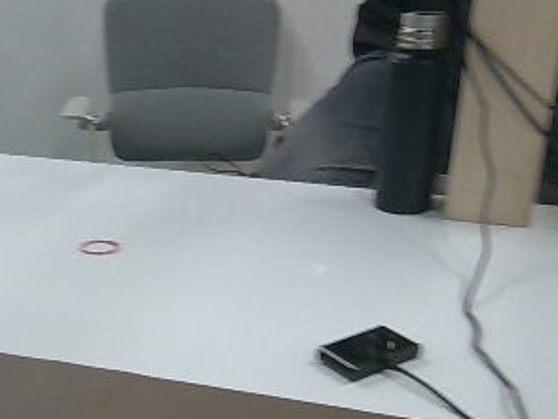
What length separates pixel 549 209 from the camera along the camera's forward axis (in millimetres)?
1019

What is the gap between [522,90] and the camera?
896mm

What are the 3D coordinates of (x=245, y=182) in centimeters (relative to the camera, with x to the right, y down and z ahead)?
(-4.2, -3.3, 111.7)

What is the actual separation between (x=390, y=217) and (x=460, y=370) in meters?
0.344

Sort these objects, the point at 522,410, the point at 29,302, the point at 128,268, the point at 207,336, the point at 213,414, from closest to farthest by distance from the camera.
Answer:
the point at 213,414, the point at 522,410, the point at 207,336, the point at 29,302, the point at 128,268

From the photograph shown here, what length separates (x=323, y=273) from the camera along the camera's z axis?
0.856 meters

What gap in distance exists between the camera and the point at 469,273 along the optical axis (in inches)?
33.58

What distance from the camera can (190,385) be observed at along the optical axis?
0.447 metres

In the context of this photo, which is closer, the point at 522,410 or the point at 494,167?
the point at 522,410

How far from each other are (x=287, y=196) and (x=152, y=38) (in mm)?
797

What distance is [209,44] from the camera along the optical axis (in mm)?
1779

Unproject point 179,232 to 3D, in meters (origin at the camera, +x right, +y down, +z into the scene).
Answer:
(-0.109, 0.025, 0.961)

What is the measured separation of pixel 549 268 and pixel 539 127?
0.144m

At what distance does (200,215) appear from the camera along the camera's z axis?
39.88 inches

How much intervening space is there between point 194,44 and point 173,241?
91.8cm

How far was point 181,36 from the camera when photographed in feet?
5.791

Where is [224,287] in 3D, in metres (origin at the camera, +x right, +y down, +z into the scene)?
(-0.051, 0.073, 0.825)

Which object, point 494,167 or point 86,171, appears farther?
point 86,171

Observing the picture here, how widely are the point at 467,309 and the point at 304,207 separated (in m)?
0.303

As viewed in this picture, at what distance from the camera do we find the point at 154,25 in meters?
1.752

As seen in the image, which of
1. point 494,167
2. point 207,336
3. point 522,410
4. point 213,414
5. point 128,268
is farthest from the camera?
point 494,167

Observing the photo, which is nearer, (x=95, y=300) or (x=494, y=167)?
(x=95, y=300)

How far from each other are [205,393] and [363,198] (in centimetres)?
64.6
